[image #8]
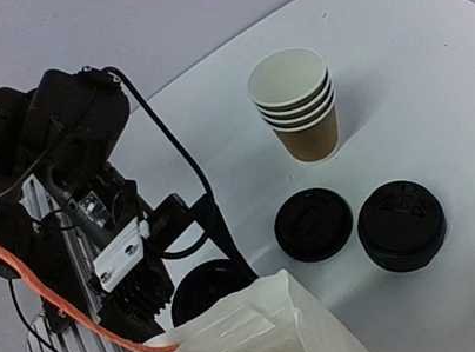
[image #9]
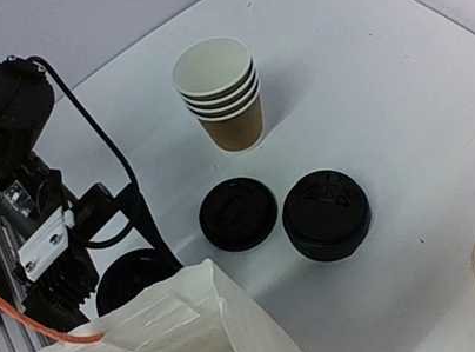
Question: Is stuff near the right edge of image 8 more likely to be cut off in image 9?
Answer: no

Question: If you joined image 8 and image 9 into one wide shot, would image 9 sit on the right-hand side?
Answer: yes

